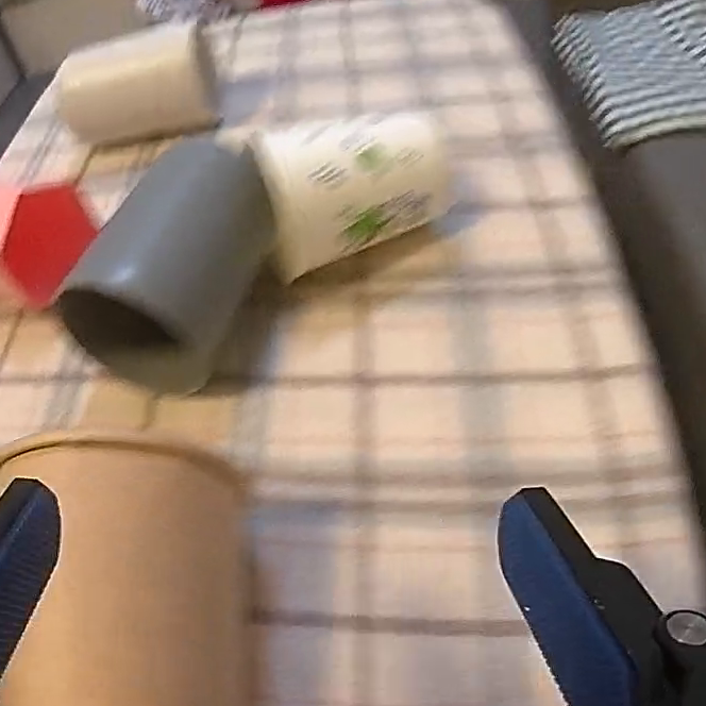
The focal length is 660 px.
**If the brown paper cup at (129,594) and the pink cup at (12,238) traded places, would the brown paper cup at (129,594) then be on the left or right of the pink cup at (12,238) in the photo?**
left

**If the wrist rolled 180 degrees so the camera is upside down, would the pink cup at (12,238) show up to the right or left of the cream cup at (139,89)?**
right

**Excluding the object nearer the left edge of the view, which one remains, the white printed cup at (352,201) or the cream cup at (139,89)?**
the white printed cup

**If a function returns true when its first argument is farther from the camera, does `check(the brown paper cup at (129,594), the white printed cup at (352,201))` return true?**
no

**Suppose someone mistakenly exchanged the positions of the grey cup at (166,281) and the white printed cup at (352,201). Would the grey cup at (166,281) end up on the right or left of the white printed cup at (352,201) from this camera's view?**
right

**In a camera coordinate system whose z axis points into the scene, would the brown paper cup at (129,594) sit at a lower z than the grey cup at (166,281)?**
yes

